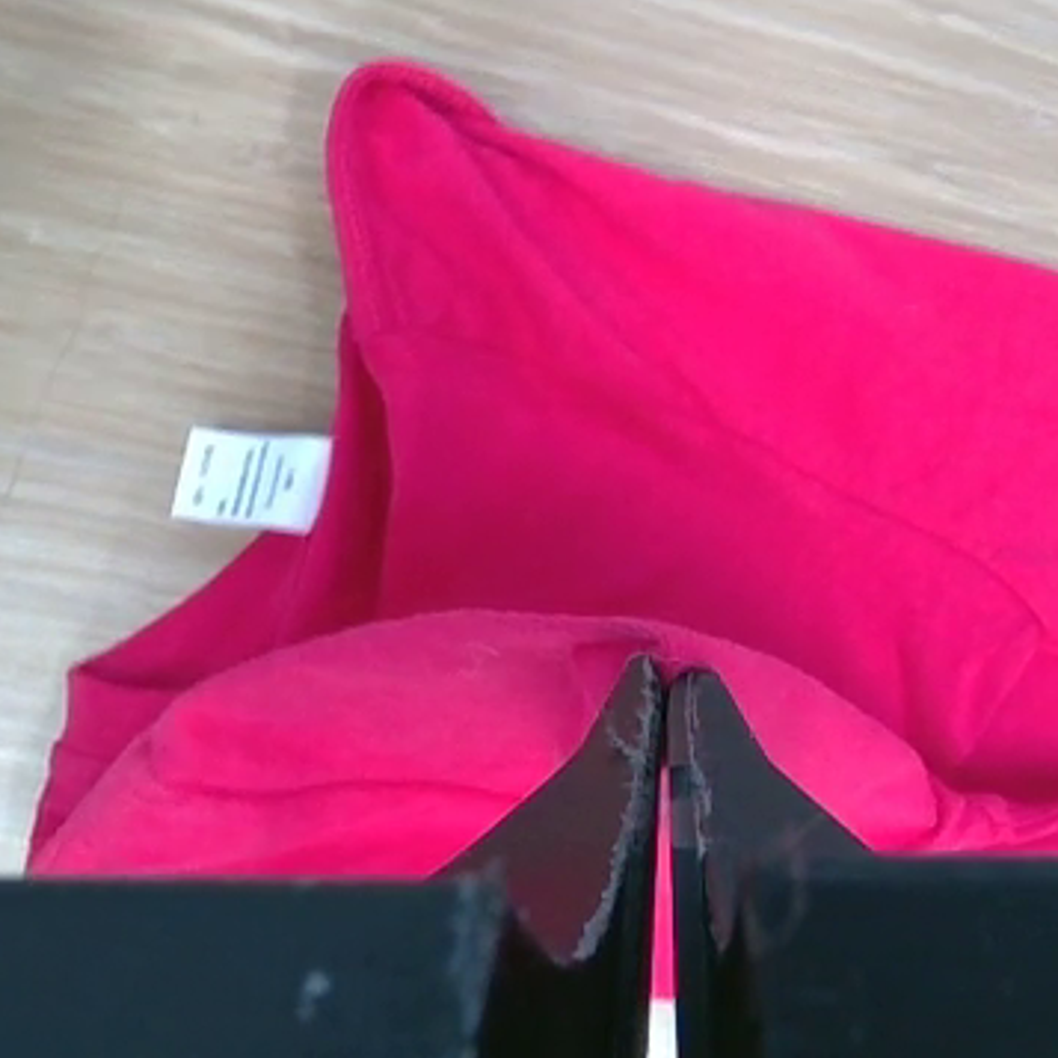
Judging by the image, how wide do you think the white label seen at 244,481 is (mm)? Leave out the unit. 24
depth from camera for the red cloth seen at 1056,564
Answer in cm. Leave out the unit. 35.5
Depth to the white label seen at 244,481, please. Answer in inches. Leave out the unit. 12.0
